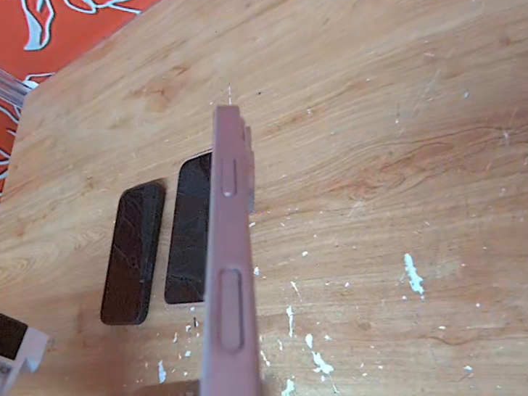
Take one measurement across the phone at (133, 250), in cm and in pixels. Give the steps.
Physical span ~ 15.1 cm
Edges: (121, 324), (144, 184)
Span in the image = sqrt((144 - 121)**2 + (324 - 184)**2) = 142 px
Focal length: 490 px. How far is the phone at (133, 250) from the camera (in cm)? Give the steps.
Distance = focal length * physical span / span in the image = 490 * 15.1 / 142 = 52.1 cm
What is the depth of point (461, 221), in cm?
32.5
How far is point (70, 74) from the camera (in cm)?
82.9
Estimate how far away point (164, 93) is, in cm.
61.4
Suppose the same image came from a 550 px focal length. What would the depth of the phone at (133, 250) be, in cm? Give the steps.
Distance = focal length * physical span / span in the image = 550 * 15.1 / 142 = 58.5 cm
